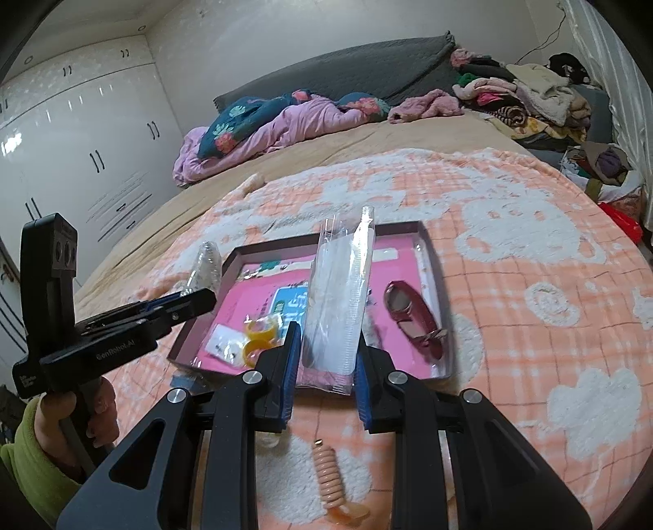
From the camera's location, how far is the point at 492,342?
0.624ft

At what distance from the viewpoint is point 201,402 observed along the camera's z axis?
6.8 centimetres

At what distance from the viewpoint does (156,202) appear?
208.9 cm

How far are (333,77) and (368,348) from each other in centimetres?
210.3

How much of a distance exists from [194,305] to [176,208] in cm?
121.6

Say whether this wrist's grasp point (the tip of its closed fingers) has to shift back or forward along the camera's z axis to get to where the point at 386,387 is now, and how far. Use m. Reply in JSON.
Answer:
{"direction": "back", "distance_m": 0.053}

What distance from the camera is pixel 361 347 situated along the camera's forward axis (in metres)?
0.098

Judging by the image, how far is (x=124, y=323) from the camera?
115 mm

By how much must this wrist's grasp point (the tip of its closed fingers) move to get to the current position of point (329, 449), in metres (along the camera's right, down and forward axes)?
(0.003, 0.115, 0.039)

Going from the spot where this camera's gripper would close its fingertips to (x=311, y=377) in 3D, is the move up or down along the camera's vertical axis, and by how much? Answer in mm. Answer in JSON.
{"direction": "down", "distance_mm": 18}

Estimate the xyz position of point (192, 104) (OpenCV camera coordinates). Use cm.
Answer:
(-145.2, -180.2, 204.4)

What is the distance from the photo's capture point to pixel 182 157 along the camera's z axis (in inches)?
57.64

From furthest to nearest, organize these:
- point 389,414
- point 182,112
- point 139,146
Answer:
point 182,112
point 139,146
point 389,414

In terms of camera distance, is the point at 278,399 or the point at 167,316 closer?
the point at 278,399

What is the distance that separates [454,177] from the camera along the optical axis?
1.559 feet

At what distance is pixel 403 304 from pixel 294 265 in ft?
0.610

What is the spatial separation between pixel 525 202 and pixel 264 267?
1.581ft

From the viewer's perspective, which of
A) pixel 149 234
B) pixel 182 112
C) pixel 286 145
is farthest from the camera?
pixel 182 112

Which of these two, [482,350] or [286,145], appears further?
[286,145]

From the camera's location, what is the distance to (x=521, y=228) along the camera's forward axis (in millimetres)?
291

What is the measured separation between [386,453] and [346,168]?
68.1cm

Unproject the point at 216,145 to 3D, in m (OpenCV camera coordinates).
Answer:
(-0.663, -0.756, 1.304)

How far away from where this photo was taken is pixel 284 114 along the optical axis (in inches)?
50.95

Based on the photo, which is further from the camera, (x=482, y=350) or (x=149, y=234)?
(x=149, y=234)

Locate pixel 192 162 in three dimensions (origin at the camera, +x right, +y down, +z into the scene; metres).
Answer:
(-0.876, -0.704, 1.402)

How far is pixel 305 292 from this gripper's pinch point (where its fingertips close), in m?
0.192

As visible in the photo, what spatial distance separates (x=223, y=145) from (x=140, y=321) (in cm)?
152.2
